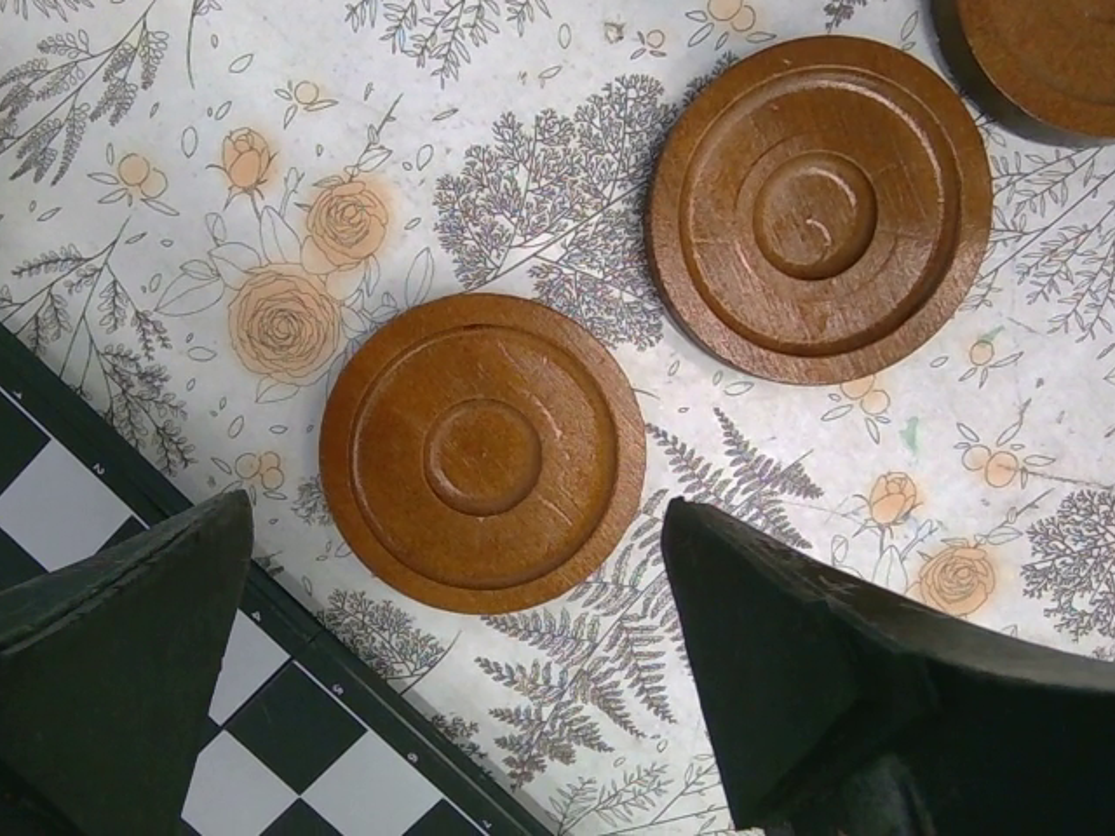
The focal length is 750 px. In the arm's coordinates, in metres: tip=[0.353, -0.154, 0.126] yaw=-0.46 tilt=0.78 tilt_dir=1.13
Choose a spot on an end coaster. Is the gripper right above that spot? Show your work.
End coaster: at (481, 431)
Spot straight below the gripper: (465, 452)
Gap right in the picture ≈ 0.005 m
Gap up in the picture ≈ 0.007 m
Picture right, in the arm's axes = (cos(yaw), sin(yaw)) = (cos(-0.46), sin(-0.46)) = (0.896, -0.444)
Picture up, in the arm's axes = (-sin(yaw), cos(yaw)) = (0.444, 0.896)
Move = gap right × picture right + gap up × picture up = 0.005 × (0.896, -0.444) + 0.007 × (0.444, 0.896) = (0.008, 0.004) m
Target = tip + move = (0.353, -0.154) + (0.008, 0.004) = (0.361, -0.150) m
Length of the move = √(0.008² + 0.004²) = 0.009 m
Lined up (within 0.02 m)? 0.009 < 0.02, so yes
